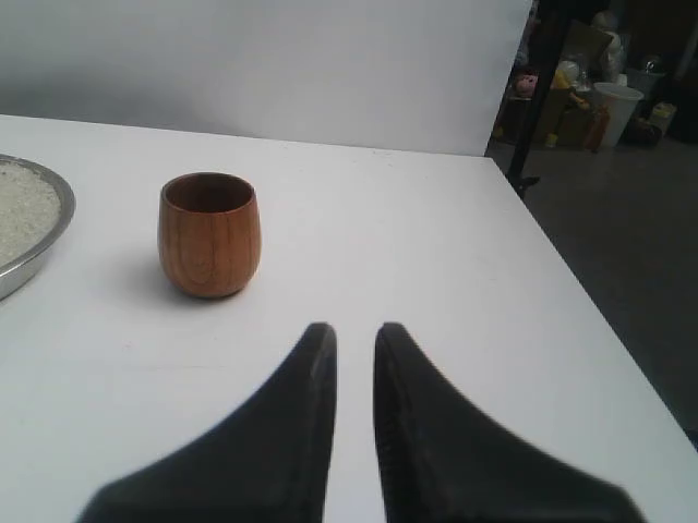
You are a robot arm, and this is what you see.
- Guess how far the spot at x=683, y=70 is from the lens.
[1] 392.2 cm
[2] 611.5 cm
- 1
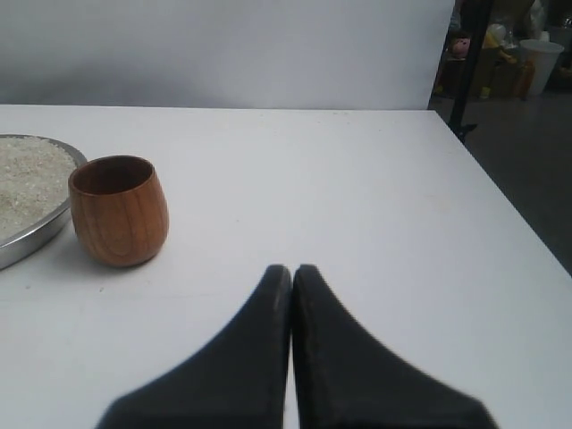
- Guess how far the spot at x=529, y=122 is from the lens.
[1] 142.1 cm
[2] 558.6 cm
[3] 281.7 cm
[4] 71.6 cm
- 3
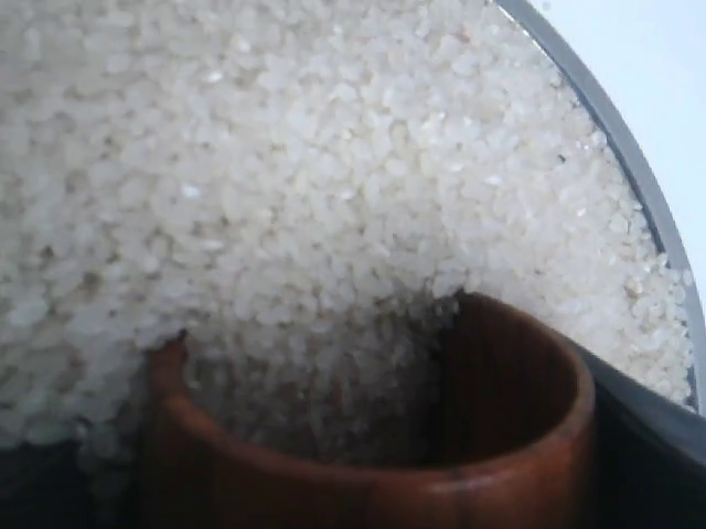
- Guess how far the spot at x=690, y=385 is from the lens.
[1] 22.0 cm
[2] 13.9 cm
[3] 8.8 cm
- 2
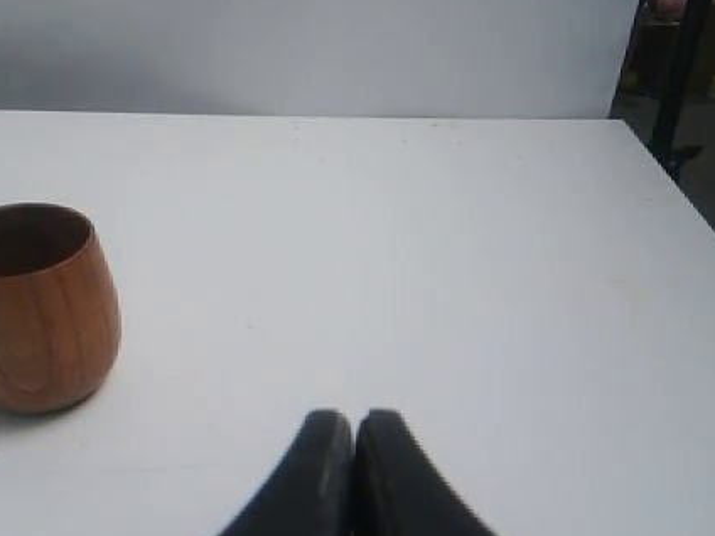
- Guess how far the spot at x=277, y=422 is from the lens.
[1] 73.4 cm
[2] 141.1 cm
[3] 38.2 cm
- 3
